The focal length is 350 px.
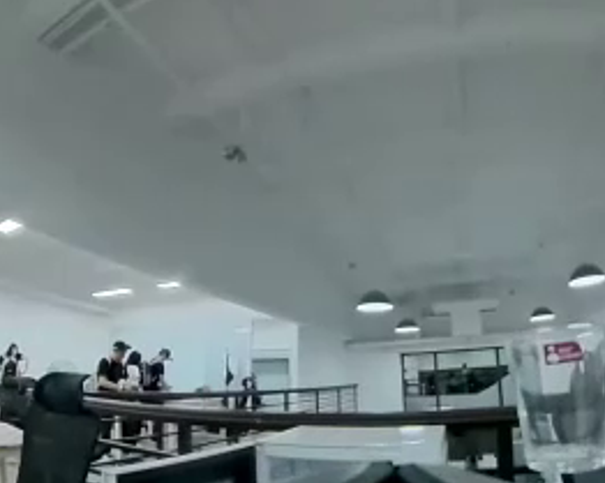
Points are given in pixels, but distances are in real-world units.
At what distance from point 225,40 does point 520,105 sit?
2.650m

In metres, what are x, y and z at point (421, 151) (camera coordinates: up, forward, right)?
(1.027, 3.667, 1.268)

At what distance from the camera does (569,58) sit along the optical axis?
2.229 metres

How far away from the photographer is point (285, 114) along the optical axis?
340.1cm

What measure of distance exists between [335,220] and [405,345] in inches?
148.14

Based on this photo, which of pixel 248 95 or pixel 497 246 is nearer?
pixel 248 95

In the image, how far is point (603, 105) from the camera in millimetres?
2499

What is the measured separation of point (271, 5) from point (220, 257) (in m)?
2.766

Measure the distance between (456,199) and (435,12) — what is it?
271.1cm

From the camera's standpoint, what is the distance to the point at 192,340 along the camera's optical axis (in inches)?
248.67

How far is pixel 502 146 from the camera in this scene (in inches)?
132.78

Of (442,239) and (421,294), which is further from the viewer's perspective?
(421,294)

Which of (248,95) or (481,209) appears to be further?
(481,209)

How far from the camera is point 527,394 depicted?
0.675ft

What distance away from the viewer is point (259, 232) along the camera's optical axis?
4.818m

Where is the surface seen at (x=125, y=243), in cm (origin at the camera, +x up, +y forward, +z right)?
(0.5, 320.4, -161.8)

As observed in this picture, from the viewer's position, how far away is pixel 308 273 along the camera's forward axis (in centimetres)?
598.7

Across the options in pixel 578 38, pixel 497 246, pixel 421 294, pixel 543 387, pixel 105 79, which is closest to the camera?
pixel 543 387

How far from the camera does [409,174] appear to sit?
4073 mm

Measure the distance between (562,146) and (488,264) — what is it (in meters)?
3.251

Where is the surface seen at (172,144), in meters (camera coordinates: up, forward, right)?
(0.968, 3.540, -1.312)

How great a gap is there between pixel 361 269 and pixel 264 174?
3.130 meters

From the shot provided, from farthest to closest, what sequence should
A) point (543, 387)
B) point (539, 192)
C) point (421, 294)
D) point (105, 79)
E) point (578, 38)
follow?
1. point (421, 294)
2. point (539, 192)
3. point (105, 79)
4. point (578, 38)
5. point (543, 387)
